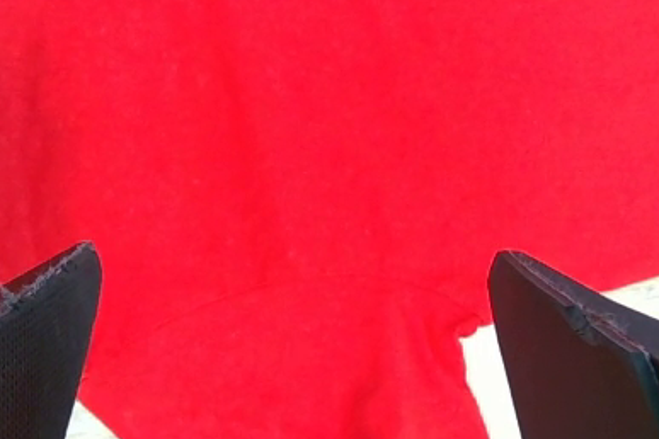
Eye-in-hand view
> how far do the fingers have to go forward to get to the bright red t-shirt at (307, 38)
17.4 cm
